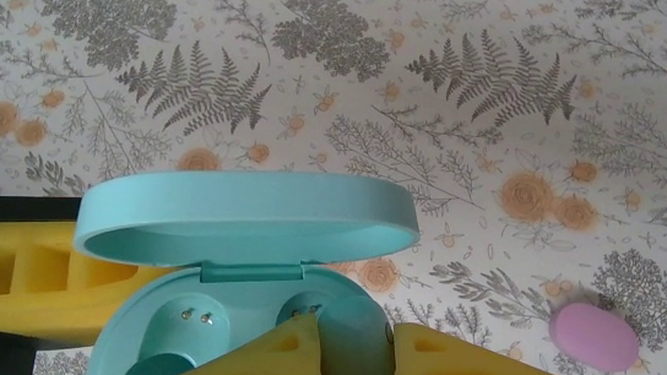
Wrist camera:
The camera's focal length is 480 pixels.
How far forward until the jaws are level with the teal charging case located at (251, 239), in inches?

0.6 inches

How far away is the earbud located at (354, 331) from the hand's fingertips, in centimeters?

1.1 centimeters

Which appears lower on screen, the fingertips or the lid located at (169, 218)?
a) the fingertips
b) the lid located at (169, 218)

a) the fingertips

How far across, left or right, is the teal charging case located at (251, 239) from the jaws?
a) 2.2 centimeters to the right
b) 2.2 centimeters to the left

b) 2.2 centimeters to the left

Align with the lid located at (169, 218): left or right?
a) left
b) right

a) left

